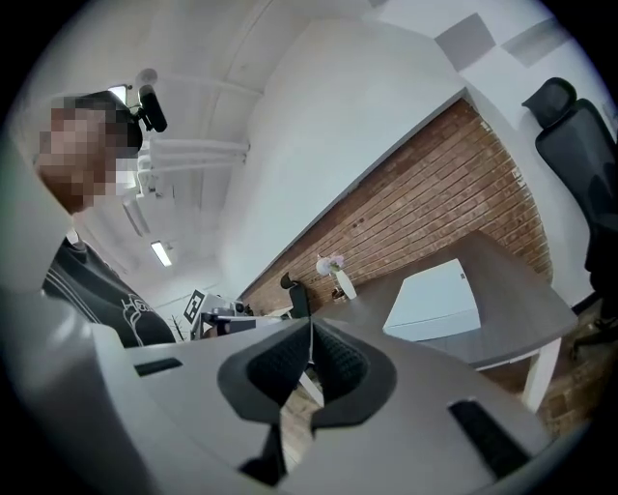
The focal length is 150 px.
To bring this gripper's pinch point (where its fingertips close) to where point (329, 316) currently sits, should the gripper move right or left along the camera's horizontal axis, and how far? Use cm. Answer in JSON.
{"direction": "right", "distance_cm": 13.4}

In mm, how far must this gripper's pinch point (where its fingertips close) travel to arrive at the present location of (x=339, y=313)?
847

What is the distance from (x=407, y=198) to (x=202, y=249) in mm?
5182

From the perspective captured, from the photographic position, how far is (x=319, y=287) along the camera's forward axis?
5.392 ft

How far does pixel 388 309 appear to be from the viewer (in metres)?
0.557

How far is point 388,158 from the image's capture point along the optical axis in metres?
0.836

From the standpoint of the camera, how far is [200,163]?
1.433 meters

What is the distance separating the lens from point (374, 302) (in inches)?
28.51

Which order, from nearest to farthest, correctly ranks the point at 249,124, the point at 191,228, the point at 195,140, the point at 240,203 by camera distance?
the point at 195,140 < the point at 249,124 < the point at 240,203 < the point at 191,228

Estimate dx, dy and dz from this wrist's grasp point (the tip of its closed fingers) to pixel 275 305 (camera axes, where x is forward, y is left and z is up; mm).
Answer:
(2432, 630, -1035)

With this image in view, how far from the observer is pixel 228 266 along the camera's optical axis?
368.9 centimetres

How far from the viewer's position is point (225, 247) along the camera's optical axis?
11.432 ft

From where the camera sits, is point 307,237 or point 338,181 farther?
point 307,237

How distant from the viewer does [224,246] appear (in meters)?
3.516

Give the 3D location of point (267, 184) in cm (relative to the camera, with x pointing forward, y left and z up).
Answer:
(159.9, 49.7, 74.0)

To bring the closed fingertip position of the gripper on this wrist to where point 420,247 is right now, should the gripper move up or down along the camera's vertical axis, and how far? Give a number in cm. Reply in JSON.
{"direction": "up", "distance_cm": 4.7}

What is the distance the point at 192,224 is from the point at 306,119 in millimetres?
3361

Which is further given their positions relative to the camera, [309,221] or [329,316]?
[309,221]

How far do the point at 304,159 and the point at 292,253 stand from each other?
1095 mm

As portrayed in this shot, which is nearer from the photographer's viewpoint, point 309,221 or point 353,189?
point 353,189

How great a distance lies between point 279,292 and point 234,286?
2.353 metres

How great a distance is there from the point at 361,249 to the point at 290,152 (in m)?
1.122

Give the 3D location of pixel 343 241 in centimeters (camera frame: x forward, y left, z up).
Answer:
(127.2, -29.4, 5.2)

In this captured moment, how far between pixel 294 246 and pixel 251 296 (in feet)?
7.776

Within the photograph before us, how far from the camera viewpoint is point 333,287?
1.492 metres

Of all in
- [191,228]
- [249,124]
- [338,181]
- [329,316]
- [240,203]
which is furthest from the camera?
[191,228]

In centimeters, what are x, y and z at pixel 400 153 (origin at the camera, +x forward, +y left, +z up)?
(77.6, -59.7, 62.2)
